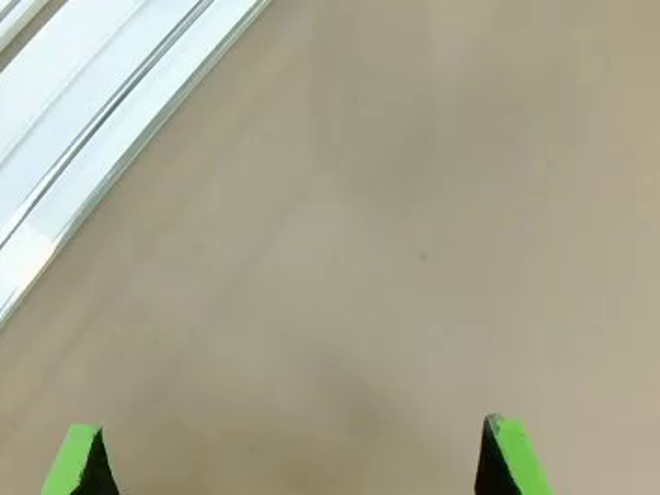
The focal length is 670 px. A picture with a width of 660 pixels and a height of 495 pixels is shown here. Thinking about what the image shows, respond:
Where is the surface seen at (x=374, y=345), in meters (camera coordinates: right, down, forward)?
(0.017, 0.038, 0.260)

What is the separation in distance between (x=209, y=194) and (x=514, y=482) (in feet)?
0.573

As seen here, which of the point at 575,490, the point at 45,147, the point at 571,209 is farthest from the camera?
the point at 571,209

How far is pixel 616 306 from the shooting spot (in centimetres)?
28.4

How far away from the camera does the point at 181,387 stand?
24.3 centimetres

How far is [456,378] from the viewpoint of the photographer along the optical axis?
26.4 cm

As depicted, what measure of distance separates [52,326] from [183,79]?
0.109m

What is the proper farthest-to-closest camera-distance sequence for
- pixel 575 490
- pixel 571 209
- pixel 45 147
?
pixel 571 209 → pixel 575 490 → pixel 45 147

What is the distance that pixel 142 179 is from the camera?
25.2 cm

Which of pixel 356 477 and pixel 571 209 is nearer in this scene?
pixel 356 477

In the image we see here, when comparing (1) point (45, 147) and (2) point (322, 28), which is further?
(2) point (322, 28)

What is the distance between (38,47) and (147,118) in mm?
56

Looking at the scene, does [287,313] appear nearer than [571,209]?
Yes

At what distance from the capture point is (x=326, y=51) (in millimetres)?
276

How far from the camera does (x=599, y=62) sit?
304 millimetres

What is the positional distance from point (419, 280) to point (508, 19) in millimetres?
132

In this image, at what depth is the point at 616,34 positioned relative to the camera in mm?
310

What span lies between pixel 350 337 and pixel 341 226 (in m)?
0.044

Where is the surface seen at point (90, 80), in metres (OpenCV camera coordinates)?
(-0.094, -0.065, 0.249)

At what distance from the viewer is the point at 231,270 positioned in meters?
0.254

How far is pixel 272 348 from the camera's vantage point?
0.252 meters

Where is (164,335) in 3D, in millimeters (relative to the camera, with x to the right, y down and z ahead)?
(-61, 33, 245)

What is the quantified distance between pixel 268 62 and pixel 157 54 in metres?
0.046
